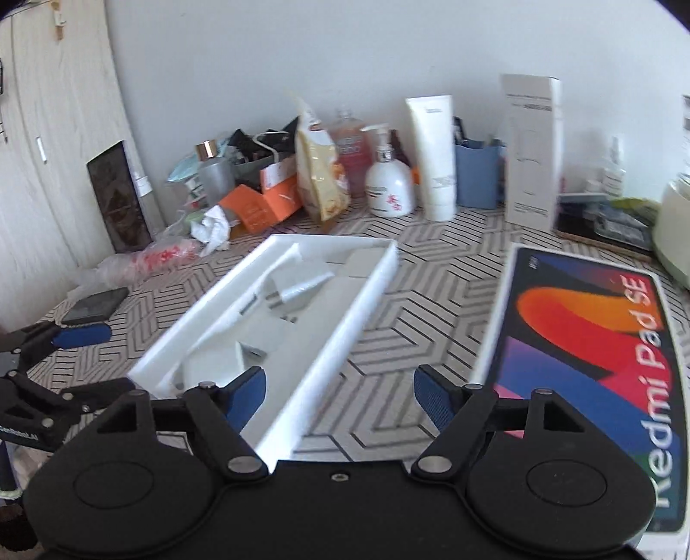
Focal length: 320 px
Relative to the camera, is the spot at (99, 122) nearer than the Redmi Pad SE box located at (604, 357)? no
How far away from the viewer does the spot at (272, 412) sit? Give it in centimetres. Roughly 19.9 cm from the viewpoint.
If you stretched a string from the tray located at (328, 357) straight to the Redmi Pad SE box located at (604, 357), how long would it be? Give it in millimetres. 205 mm or so.
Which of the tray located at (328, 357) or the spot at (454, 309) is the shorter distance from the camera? The tray located at (328, 357) is nearer.
